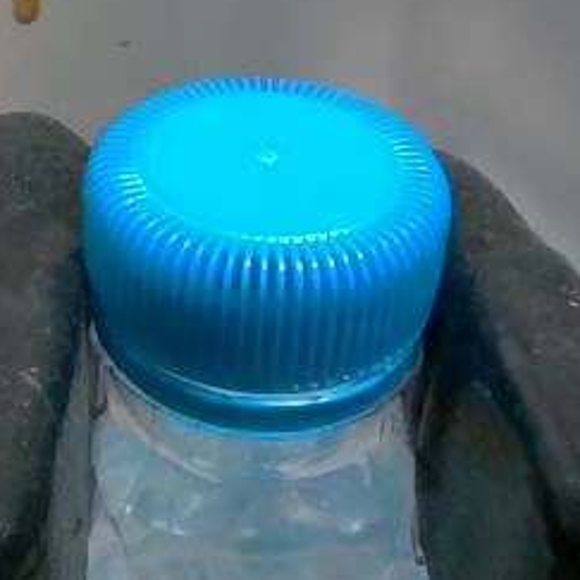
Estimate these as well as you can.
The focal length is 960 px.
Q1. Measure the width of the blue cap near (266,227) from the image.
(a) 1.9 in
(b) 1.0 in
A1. (b)

